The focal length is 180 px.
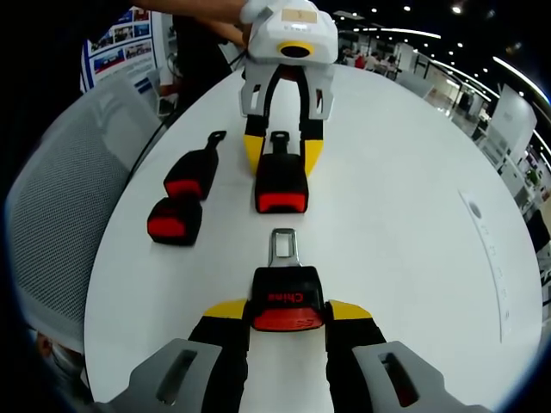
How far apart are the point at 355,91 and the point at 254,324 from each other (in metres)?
0.699

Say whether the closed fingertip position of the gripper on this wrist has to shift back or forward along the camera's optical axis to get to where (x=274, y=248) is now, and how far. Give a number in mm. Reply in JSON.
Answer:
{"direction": "forward", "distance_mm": 34}

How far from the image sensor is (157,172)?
227 millimetres

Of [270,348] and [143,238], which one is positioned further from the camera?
[143,238]

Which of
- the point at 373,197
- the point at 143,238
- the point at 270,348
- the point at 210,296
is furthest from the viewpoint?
the point at 373,197

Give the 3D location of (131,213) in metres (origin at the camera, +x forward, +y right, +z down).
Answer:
(0.181, -0.200, 0.001)

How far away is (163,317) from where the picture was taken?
117 millimetres

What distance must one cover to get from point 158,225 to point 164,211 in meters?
0.015

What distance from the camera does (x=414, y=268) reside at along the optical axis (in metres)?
0.148

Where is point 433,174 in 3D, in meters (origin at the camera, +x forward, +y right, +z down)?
(0.246, 0.279, -0.072)

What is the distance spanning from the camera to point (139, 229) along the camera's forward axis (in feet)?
0.553

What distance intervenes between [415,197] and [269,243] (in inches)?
8.25

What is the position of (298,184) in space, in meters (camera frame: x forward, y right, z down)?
(0.168, 0.015, -0.027)

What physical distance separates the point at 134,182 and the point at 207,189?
0.154 meters

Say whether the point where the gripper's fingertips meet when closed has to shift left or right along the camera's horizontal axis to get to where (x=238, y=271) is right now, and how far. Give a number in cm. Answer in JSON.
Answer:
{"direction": "left", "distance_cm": 4.2}

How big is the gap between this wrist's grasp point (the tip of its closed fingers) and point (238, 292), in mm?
43

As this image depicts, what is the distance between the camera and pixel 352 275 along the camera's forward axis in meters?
0.148

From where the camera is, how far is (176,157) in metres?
0.247

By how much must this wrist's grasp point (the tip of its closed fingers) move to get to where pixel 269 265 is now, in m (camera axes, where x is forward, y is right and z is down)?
(0.026, -0.015, -0.017)

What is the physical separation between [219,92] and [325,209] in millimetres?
511

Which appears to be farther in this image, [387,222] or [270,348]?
[387,222]

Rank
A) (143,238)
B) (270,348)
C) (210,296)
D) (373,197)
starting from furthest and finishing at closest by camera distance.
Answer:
(373,197) > (143,238) > (210,296) > (270,348)

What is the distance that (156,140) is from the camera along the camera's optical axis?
0.939ft

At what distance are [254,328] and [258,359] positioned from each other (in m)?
0.038

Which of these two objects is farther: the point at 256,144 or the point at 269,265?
the point at 256,144

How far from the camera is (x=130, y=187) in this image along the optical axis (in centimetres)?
21.0

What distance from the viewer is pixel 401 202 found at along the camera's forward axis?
0.200 m
